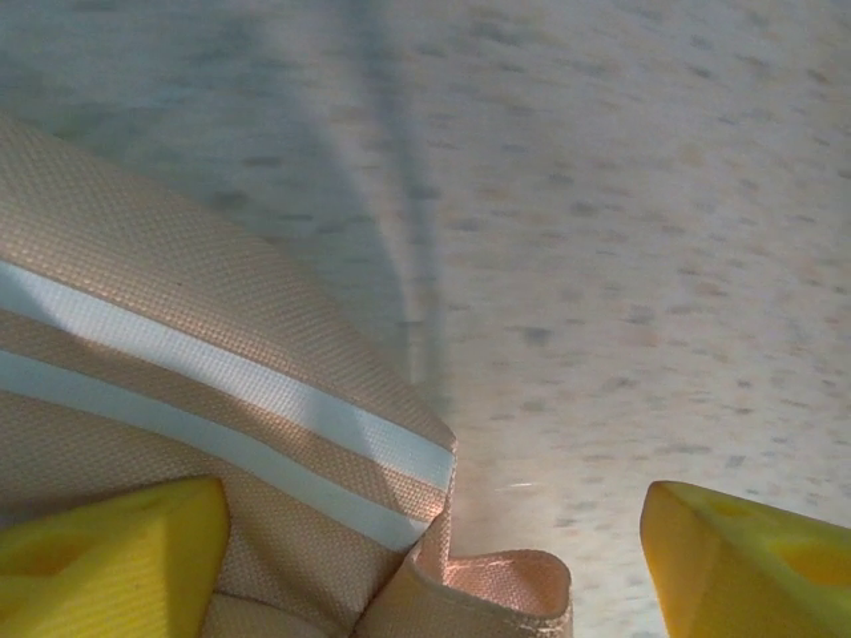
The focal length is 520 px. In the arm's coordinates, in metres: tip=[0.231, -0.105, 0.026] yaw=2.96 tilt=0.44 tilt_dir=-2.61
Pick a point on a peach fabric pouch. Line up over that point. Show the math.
Peach fabric pouch: pixel (201, 386)
Spot straight below the gripper: (427, 500)
Gap right in the image ~ -0.037 m
Gap up in the image ~ 0.025 m
Image right, in the arm's axes = (cos(yaw), sin(yaw)) = (cos(2.96), sin(2.96)) = (-0.984, 0.181)
Image up, in the arm's axes = (-sin(yaw), cos(yaw)) = (-0.181, -0.984)
Move = gap right * image right + gap up * image up = -0.037 * (-0.984, 0.181) + 0.025 * (-0.181, -0.984) = (0.032, -0.031) m
New position = tip + move = (0.231, -0.105) + (0.032, -0.031) = (0.263, -0.136) m
Length of the move = sqrt(0.032**2 + (-0.031)**2) = 0.045 m
Lined up already (within 0.02 m)? 0.045 >= 0.02, so no
